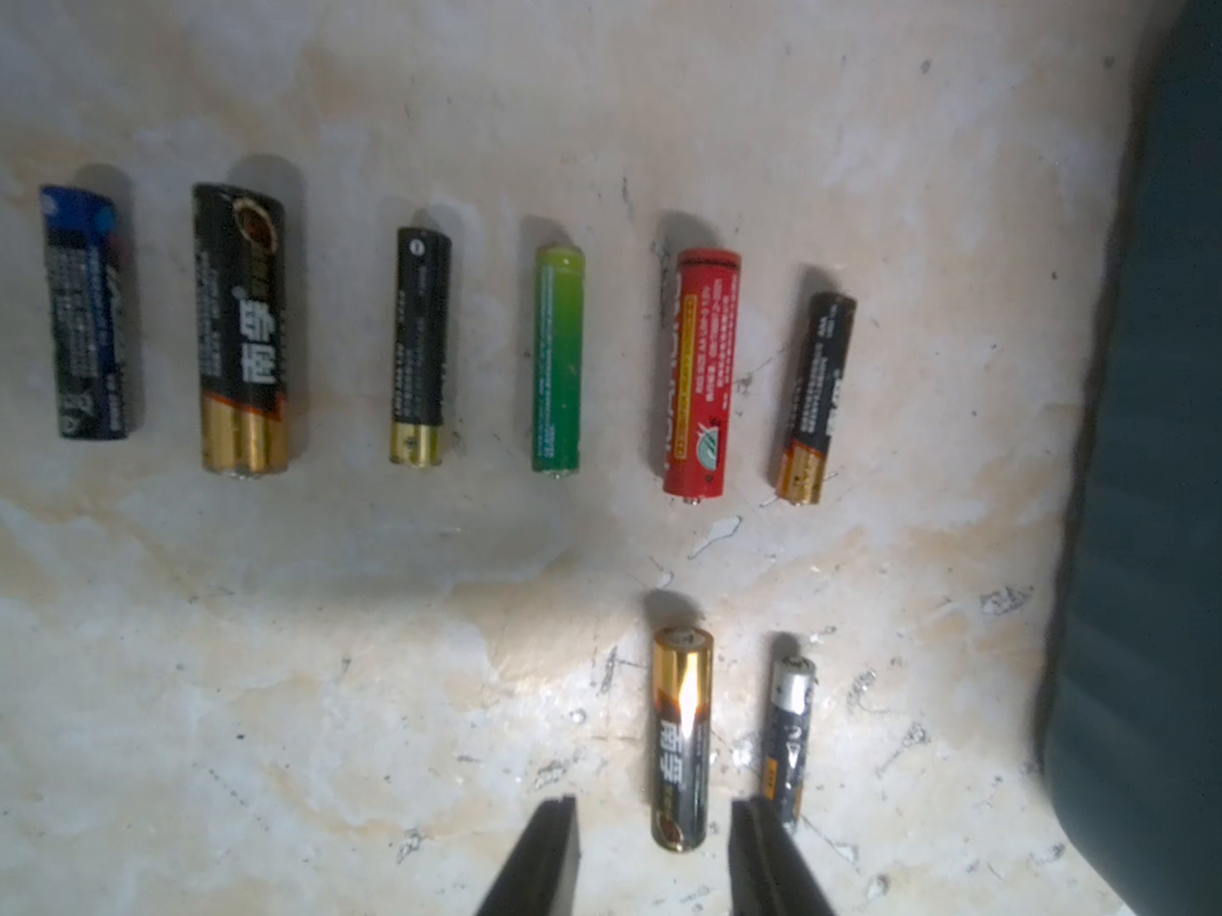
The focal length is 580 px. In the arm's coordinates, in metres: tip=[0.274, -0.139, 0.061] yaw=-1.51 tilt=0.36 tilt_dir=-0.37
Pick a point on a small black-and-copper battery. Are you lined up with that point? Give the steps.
Small black-and-copper battery: at (681, 643)
Going straight down, the gripper lands at: (638, 686)
Gap right in the picture ~ 0.009 m
Gap up in the picture ~ 0.013 m
Picture right, in the arm's axes = (cos(yaw), sin(yaw)) = (cos(-1.51), sin(-1.51)) = (0.061, -0.998)
Picture up, in the arm's axes = (-sin(yaw), cos(yaw)) = (0.998, 0.061)
Move = gap right * picture right + gap up * picture up = 0.009 * (0.061, -0.998) + 0.013 * (0.998, 0.061) = (0.014, -0.008) m
New position = tip + move = (0.274, -0.139) + (0.014, -0.008) = (0.288, -0.147) m
Length of the move = sqrt(0.014**2 + (-0.008)**2) = 0.016 m
Lined up (within 0.02 m)? 0.016 < 0.02, so yes
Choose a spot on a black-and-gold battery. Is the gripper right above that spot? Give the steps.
Black-and-gold battery: at (420, 246)
Going straight down, the gripper lands at: (638, 686)
Gap right in the picture ~ -0.041 m
Gap up in the picture ~ 0.092 m
Picture right, in the arm's axes = (cos(yaw), sin(yaw)) = (cos(-1.51), sin(-1.51)) = (0.061, -0.998)
Picture up, in the arm's axes = (-sin(yaw), cos(yaw)) = (0.998, 0.061)
Move = gap right * picture right + gap up * picture up = -0.041 * (0.061, -0.998) + 0.092 * (0.998, 0.061) = (0.089, 0.047) m
New position = tip + move = (0.274, -0.139) + (0.089, 0.047) = (0.363, -0.092) m
Length of the move = sqrt(0.089**2 + 0.047**2) = 0.101 m
Lined up (within 0.02 m)? 0.101 >= 0.02, so no
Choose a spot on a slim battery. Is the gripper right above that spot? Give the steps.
Slim battery: at (78, 217)
Going straight down, the gripper lands at: (638, 686)
Gap right in the picture ~ -0.099 m
Gap up in the picture ~ 0.095 m
Picture right, in the arm's axes = (cos(yaw), sin(yaw)) = (cos(-1.51), sin(-1.51)) = (0.061, -0.998)
Picture up, in the arm's axes = (-sin(yaw), cos(yaw)) = (0.998, 0.061)
Move = gap right * picture right + gap up * picture up = -0.099 * (0.061, -0.998) + 0.095 * (0.998, 0.061) = (0.089, 0.105) m
New position = tip + move = (0.274, -0.139) + (0.089, 0.105) = (0.363, -0.034) m
Length of the move = sqrt(0.089**2 + 0.105**2) = 0.138 m
Lined up (within 0.02 m)? 0.138 >= 0.02, so no
